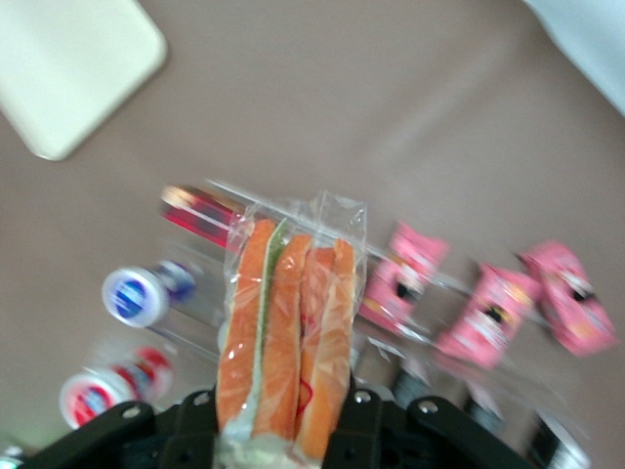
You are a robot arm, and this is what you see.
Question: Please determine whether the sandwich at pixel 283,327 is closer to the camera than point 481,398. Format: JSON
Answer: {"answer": true}

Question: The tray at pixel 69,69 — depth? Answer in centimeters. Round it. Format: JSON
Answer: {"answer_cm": 56}

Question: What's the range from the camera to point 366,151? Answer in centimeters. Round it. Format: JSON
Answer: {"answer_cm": 50}

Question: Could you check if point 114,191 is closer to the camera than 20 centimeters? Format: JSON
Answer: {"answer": false}

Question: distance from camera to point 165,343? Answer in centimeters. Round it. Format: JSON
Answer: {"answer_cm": 56}

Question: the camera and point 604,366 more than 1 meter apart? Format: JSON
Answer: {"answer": false}

